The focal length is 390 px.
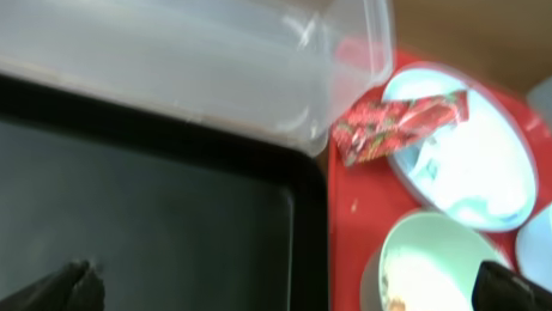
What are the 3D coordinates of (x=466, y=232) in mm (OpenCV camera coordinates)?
(145, 59, 291)

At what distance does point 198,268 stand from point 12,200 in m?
0.117

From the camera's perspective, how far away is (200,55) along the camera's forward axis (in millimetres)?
244

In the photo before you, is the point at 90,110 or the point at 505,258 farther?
the point at 505,258

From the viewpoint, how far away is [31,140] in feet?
0.834

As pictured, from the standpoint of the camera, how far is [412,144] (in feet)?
1.119

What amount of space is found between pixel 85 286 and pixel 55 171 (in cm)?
18.7

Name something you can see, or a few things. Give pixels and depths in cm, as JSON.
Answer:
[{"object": "wrapper", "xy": [395, 124], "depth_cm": 33.0}, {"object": "black tray", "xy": [121, 227], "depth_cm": 24.6}]

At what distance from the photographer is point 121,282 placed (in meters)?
0.231

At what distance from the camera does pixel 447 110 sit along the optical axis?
0.340 m

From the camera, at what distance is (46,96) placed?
0.240 metres

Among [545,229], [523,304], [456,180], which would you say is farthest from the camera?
[456,180]

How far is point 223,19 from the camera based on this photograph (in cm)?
36.9

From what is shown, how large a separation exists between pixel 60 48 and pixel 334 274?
24.7cm

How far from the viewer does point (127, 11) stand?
215mm

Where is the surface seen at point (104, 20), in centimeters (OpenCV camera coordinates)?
(-10.0, -7.9, 22.6)

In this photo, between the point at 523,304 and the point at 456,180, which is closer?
the point at 523,304

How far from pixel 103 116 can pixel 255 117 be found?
0.113m
